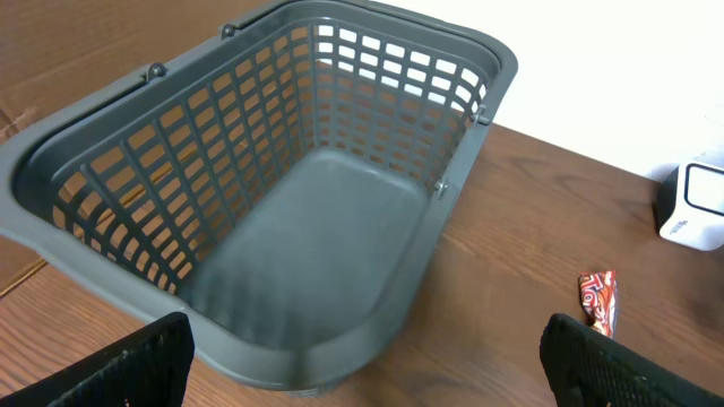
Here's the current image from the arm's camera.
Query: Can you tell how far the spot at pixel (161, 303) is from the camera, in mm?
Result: 193 mm, roughly.
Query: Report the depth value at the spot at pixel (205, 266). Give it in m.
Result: 0.484 m or so.
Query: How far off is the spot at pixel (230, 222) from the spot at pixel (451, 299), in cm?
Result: Roughly 32.4 cm.
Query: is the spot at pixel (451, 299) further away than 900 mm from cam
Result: No.
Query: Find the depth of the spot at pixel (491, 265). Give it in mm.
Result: Estimated at 544 mm.
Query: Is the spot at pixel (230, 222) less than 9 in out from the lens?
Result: No.
